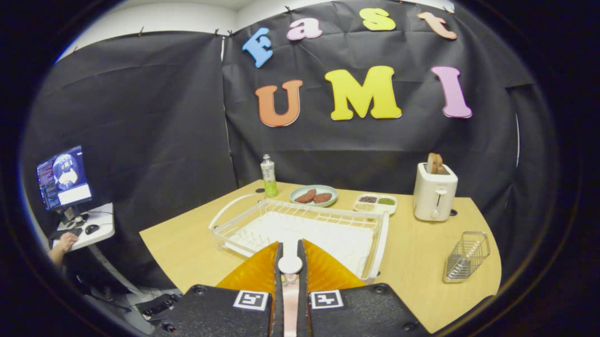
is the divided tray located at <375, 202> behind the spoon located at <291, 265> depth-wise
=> Yes
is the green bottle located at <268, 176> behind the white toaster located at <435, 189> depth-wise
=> Yes
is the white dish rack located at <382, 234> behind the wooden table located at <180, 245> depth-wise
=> No
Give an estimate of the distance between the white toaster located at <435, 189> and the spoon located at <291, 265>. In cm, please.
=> 52.2 cm
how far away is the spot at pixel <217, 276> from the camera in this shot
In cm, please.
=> 29.9 cm
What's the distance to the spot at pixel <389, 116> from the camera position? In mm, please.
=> 738 mm
